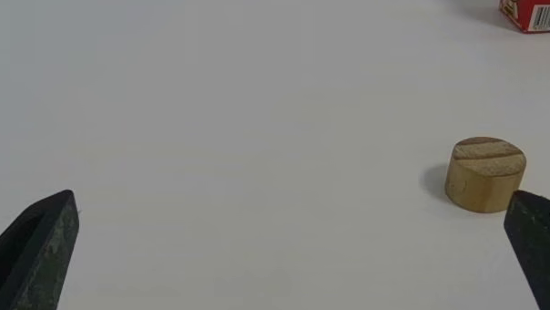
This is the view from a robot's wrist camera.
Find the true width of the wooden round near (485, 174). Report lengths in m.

0.03 m

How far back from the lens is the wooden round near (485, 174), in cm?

25 cm

